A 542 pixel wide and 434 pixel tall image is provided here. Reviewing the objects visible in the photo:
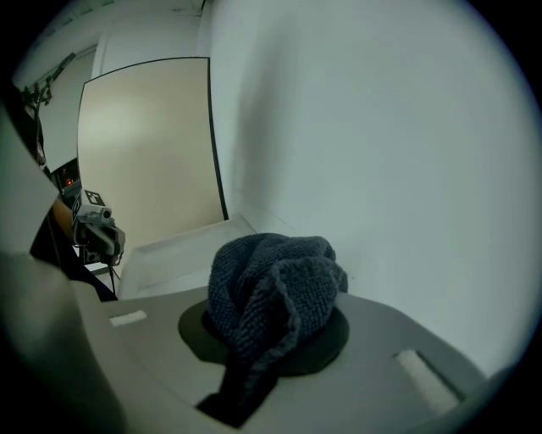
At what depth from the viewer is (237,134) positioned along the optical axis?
38.2 cm

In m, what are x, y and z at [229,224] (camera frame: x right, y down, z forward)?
(-0.182, 0.043, 0.548)

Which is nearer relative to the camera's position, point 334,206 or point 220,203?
point 334,206

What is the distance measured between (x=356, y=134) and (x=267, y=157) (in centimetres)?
20.0

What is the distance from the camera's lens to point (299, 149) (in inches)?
7.64

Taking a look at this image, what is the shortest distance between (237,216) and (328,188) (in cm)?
46.0

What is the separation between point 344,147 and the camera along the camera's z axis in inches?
5.19

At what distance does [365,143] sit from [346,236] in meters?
0.12

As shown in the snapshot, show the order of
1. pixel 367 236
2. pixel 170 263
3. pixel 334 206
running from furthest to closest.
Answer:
pixel 170 263, pixel 334 206, pixel 367 236

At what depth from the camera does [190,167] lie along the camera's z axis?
664 mm

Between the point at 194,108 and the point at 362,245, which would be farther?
the point at 194,108

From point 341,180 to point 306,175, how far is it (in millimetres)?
61

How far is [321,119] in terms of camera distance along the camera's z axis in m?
0.14

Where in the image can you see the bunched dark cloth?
(271, 285)

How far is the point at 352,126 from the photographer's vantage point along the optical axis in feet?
0.37

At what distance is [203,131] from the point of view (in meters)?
0.64

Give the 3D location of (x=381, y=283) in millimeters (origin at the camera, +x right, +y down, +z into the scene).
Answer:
(145, 90, 123)

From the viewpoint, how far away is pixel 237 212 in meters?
0.58
